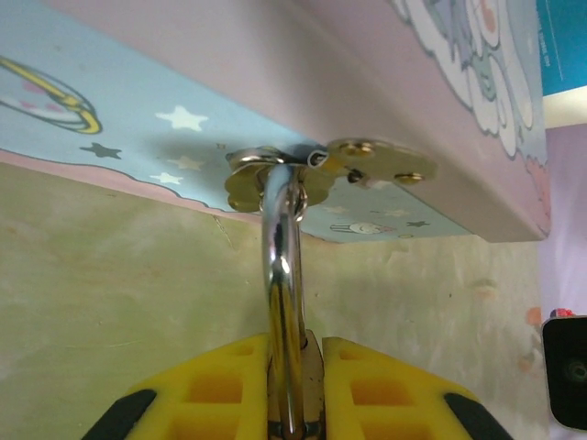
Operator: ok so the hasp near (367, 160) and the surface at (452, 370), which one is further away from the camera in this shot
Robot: the surface at (452, 370)
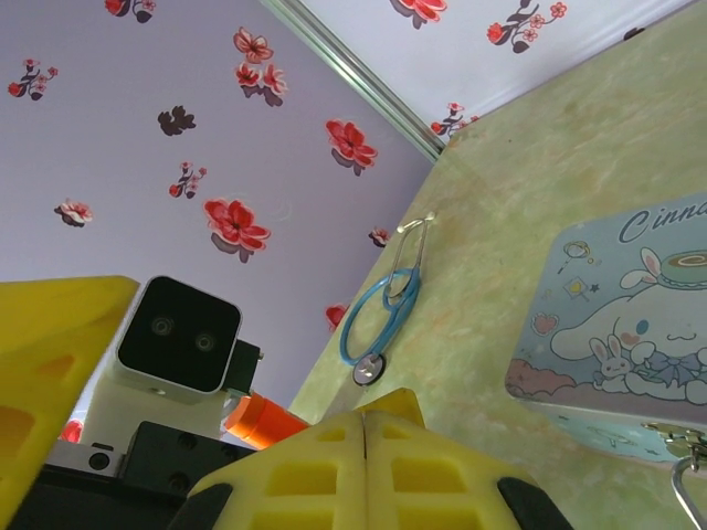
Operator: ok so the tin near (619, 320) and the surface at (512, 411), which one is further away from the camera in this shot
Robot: the surface at (512, 411)
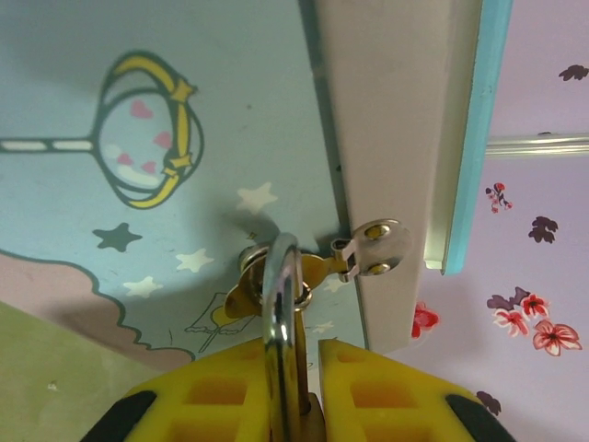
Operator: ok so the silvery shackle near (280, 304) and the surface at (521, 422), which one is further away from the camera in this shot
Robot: the surface at (521, 422)
